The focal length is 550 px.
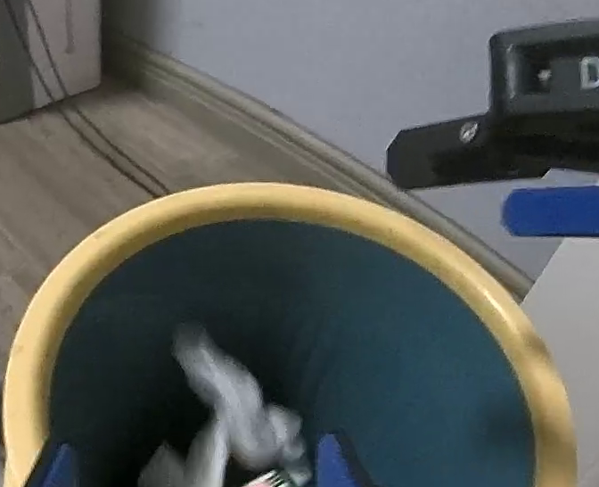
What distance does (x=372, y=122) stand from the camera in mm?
682

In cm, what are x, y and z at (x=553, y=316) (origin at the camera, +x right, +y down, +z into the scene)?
(23.3, 5.8, 45.8)

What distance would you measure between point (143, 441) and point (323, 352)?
0.141 metres

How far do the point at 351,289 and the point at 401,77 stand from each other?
37.3cm

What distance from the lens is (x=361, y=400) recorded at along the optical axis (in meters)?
0.384

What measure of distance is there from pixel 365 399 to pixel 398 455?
0.156 feet

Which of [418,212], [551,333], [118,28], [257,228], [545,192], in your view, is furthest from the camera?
[118,28]

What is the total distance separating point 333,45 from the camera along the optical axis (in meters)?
0.664

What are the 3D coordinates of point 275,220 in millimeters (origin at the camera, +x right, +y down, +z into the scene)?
(-13, -13, 315)

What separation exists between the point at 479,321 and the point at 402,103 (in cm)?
40.7

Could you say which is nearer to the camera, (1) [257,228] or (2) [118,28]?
(1) [257,228]

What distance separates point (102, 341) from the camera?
0.847 feet

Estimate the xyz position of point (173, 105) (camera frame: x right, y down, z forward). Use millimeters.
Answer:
(-203, -234, 882)

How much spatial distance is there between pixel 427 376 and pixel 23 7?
747 mm

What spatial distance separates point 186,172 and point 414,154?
63.6 cm

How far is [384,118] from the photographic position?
26.23 inches

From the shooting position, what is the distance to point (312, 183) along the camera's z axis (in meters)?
0.772

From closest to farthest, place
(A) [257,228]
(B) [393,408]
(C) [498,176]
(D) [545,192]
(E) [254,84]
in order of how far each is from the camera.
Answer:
(C) [498,176] → (D) [545,192] → (A) [257,228] → (B) [393,408] → (E) [254,84]

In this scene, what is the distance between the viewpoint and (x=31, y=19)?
28.28 inches

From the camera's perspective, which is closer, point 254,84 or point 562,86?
point 562,86

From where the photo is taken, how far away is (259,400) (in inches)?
13.18

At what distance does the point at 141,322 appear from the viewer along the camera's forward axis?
28.9 centimetres

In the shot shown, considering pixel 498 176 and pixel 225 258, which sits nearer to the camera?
pixel 498 176
